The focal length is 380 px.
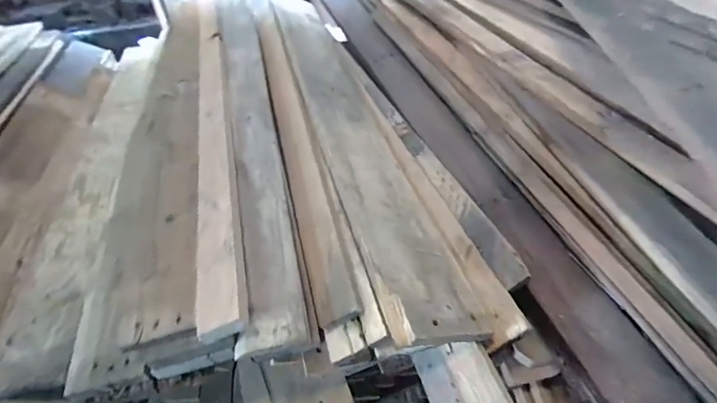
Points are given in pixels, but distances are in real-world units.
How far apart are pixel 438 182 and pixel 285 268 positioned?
36.3cm

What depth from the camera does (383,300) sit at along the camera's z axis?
1.608ft

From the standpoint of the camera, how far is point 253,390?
1.781ft

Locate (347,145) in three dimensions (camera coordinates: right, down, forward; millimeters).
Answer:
(-24, -102, 718)

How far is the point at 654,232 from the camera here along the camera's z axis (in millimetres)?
579

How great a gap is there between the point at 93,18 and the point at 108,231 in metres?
1.552

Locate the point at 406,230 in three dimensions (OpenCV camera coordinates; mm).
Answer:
(72, 47, 602)

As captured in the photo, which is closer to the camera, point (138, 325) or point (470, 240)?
point (138, 325)

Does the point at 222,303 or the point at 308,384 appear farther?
the point at 308,384

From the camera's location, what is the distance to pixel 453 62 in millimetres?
963

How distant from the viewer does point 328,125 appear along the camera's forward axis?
2.470ft

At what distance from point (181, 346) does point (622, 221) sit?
637 millimetres

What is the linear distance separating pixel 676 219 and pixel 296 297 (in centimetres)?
54.5

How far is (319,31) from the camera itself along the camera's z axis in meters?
1.187

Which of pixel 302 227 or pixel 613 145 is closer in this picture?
pixel 302 227

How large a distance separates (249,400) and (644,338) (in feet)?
1.787

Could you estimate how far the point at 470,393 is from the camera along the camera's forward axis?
0.492 metres

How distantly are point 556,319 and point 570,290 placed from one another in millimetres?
53

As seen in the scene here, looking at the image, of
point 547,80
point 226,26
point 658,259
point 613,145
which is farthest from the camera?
point 226,26

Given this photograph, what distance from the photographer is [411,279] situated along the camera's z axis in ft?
1.736

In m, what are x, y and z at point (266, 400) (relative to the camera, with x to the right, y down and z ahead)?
(-0.134, 0.287, 0.534)

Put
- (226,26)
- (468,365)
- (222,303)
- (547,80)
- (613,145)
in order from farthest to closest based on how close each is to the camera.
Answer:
(226,26), (547,80), (613,145), (468,365), (222,303)

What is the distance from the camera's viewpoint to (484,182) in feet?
2.368
